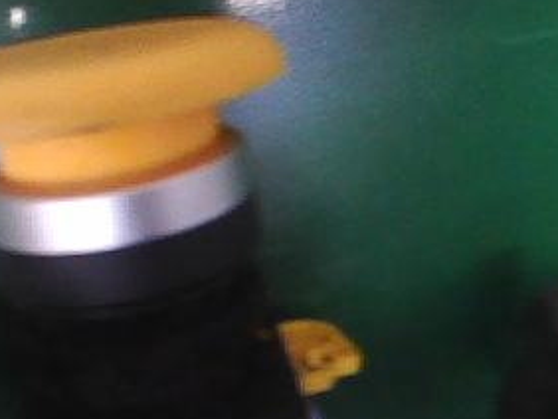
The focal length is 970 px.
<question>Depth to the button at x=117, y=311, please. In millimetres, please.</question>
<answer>Somewhere near 93 mm.</answer>
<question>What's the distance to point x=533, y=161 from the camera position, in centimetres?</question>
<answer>The depth is 12.2 cm.</answer>
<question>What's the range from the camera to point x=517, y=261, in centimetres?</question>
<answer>Looks like 12.5 cm.</answer>
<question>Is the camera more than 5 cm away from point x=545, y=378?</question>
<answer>Yes</answer>
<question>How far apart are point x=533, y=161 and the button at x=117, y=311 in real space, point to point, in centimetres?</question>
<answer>Looks like 5.7 cm.</answer>
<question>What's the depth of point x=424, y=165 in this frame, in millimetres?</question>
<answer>The depth is 120 mm.</answer>
